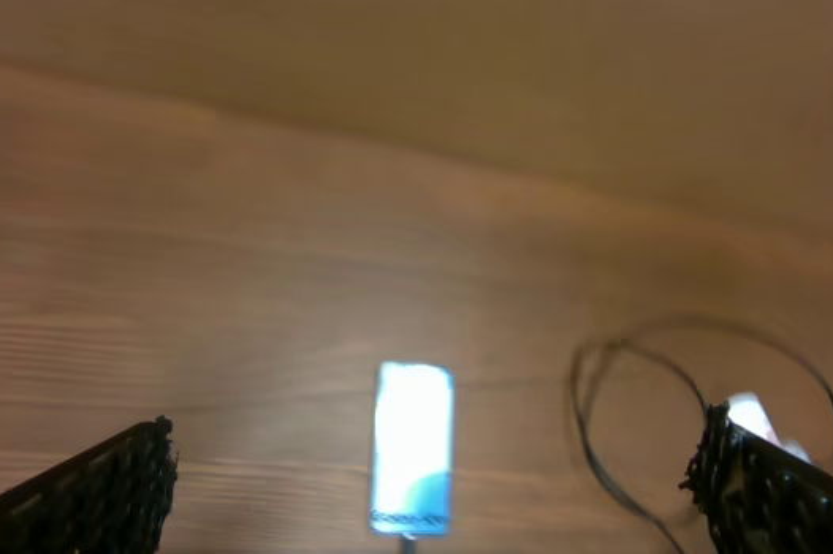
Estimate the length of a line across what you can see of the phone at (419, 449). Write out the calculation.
Actual size: about 8.0 cm
Edges: (375, 448), (452, 450)
Size in pixels = sqrt((452 - 375)^2 + (450 - 448)^2) = 77 px
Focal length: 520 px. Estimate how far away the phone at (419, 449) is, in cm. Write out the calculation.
Depth = focal length * actual size / size in pixels = 520 * 8.0 / 77 = 54.0 cm
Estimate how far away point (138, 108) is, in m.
0.558
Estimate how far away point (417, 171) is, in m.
0.636
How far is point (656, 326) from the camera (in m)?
0.659
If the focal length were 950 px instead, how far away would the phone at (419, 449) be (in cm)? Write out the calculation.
Depth = focal length * actual size / size in pixels = 950 * 8.0 / 77 = 98.7 cm
